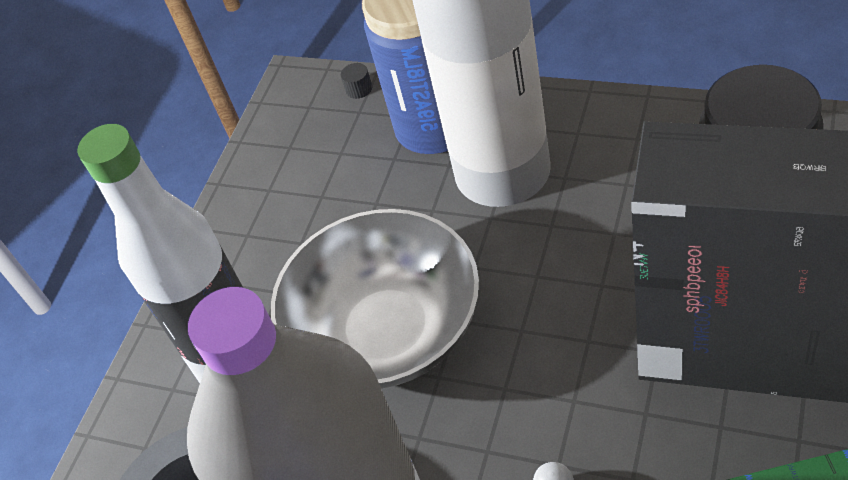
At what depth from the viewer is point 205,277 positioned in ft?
2.186

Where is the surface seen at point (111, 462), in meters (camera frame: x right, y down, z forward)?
(-0.217, 0.155, 0.740)

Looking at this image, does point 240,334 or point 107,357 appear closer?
point 240,334

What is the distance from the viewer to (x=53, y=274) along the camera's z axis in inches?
65.94

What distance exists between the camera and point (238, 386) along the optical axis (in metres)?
0.412

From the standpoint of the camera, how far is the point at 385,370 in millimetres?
740

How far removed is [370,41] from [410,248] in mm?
155

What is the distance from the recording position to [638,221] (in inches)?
22.52

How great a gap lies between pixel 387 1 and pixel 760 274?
1.120 ft

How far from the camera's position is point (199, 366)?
731 millimetres

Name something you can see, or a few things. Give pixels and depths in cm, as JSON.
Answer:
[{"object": "bottle", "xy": [157, 237], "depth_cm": 63.5}]

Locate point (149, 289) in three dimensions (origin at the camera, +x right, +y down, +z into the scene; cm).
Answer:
(-17.0, 3.1, 65.8)

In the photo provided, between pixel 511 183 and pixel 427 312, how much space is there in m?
0.118

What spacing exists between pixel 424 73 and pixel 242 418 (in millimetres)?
421

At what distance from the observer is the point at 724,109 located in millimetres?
643

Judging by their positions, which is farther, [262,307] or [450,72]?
[450,72]

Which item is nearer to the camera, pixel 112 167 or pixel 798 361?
pixel 112 167

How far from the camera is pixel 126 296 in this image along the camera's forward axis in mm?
1621
